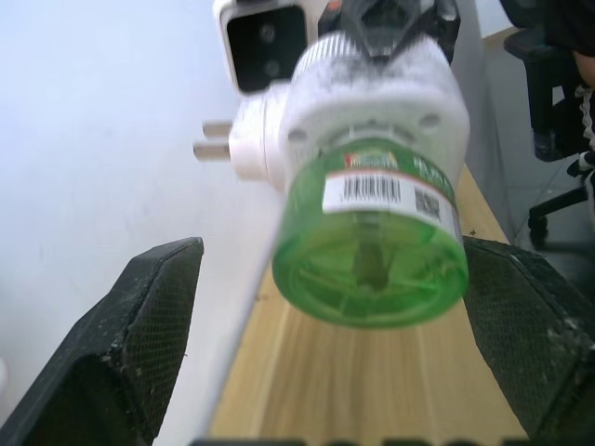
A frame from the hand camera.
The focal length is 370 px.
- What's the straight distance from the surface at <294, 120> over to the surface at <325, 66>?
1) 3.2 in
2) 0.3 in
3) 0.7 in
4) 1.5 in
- 3
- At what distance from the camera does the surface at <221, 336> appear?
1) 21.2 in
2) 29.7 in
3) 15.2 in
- 3
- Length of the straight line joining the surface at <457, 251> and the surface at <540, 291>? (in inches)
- 0.6 in
